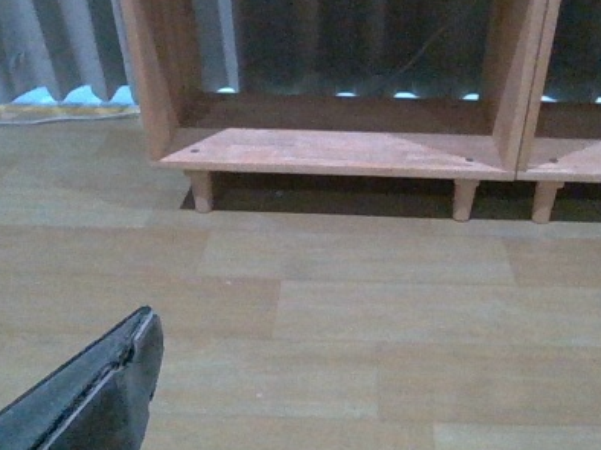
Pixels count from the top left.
As far as I can tell, the floor @ [319, 247] is 99.1 centimeters from the camera.
The distance from the camera to the surface at [429, 263] is 94.8 centimeters.
The z-distance from the camera to the surface at [171, 32] is 103.8 centimeters.
From the floor @ [319, 247] to the surface at [107, 246] it is 34.3 centimeters.
In this image, the depth of the surface at [69, 19] is roughly 127.7 centimeters.
Of the surface at [244, 382] and the surface at [67, 6], nearest the camera position is the surface at [244, 382].
